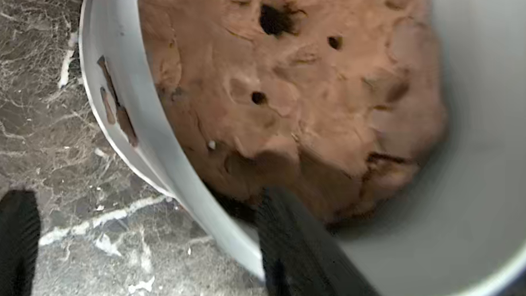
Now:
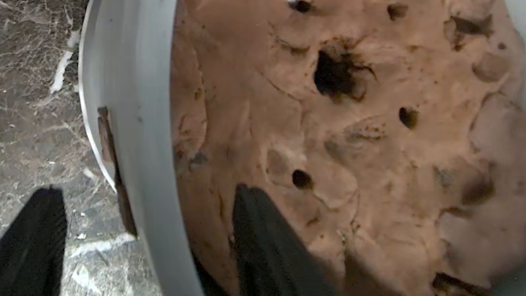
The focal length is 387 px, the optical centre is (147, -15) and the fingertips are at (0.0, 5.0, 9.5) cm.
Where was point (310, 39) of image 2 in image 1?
out of view
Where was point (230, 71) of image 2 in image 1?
[195, 26]
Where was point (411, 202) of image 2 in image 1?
[343, 103]
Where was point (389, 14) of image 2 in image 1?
out of view
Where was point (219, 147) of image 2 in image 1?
[193, 80]
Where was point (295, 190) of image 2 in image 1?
[254, 106]
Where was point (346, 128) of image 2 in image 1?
[288, 56]
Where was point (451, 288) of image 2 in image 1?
[380, 160]
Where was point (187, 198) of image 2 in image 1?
[172, 119]
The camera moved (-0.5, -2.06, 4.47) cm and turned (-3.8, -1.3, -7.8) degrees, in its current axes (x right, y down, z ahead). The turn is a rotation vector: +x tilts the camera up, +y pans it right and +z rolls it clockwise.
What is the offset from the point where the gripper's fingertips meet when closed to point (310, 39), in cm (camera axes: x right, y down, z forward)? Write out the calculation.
Same point in image 1: out of view, so can't triangulate
Estimated depth ≈ 14.8 cm
Right of the camera = (x - centre x) · depth / focal length = (310 - 147) · 14.8 / 387 = 6.2 cm
Down from the camera = (y - centre y) · depth / focal length = (39 - (-15)) · 14.8 / 387 = 2.1 cm
From the fingertips = (right, down, depth) - fingertips = (6.2, 2.1, 14.8) - (0.0, 5.0, 9.5) = (6.2, -2.9, 5.3) cm
Would the fingertips close on that exact spot? no
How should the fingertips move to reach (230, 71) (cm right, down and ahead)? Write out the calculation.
Same point in image 1: (195, 26)
Lens distortion: small
Without the rotation = (195, 26) rotated by (3.8, 1.3, 7.8) degrees = (199, 7)
Disparity in y = 7 - 71 = -64 px
Pixels from centre = 7 - (-15) = 22 px
Depth = (focal length · move down - pixels from centre · move ahead) / disparity = (387 · (-2.06) - 22 · 4.47) / (-64) = (-797.22 - 98.34) / (-64) = -895.56 / (-64) = 14.0 cm
Right of the camera ≈ 3.0 cm
Down from the camera ≈ 2.9 cm
From the fingertips = (right, down, depth) - fingertips = (3.0, 2.9, 14.0) - (0.0, 5.0, 9.5) = (3.0, -2.1, 4.5) cm
Would the fingertips close on that exact spot? no
